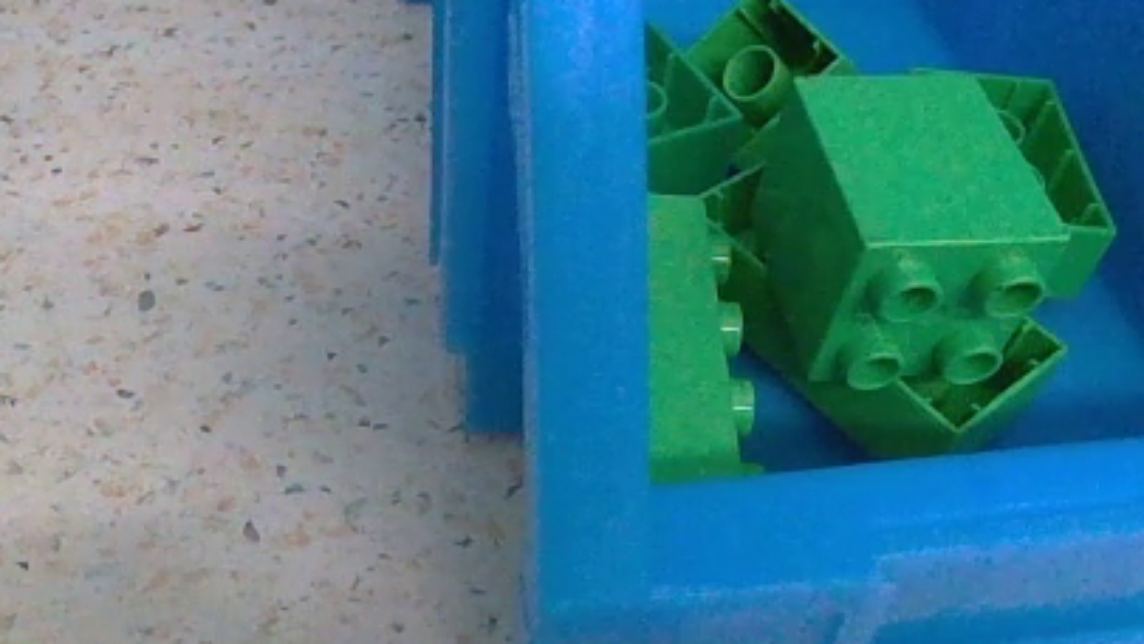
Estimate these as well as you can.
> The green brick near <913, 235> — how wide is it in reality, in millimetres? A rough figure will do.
49 millimetres
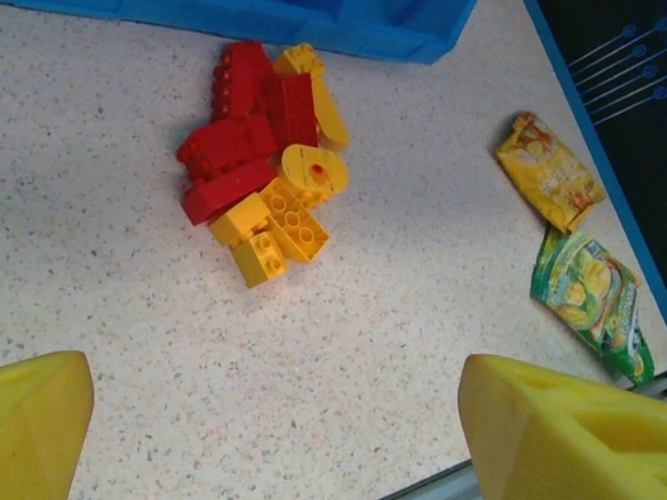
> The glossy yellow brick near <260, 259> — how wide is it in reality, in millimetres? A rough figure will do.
32 millimetres
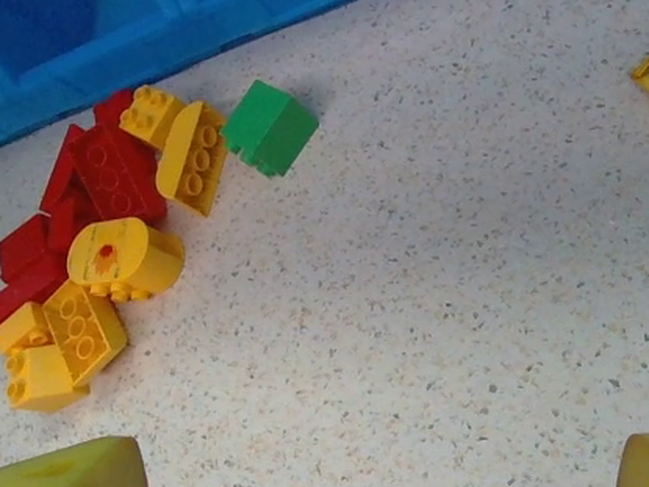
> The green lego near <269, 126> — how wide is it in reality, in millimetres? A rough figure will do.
43 millimetres
